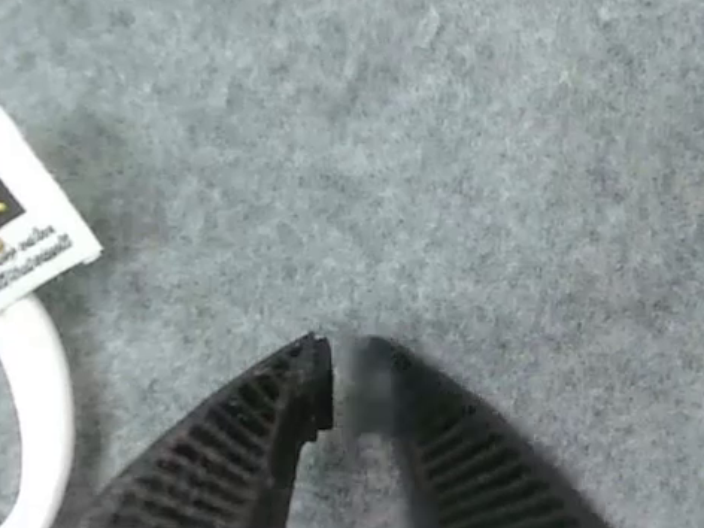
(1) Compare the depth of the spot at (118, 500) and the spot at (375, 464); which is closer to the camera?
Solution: The spot at (118, 500).
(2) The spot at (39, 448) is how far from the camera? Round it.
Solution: 0.12 m.
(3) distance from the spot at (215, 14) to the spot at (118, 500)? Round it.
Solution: 0.09 m.
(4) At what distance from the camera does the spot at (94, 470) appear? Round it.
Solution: 0.13 m.
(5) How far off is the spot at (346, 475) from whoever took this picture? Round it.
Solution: 0.13 m.
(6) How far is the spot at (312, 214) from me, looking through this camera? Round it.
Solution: 0.13 m.
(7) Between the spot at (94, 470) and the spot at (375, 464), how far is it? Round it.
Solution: 0.05 m.
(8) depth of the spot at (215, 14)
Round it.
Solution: 0.13 m.
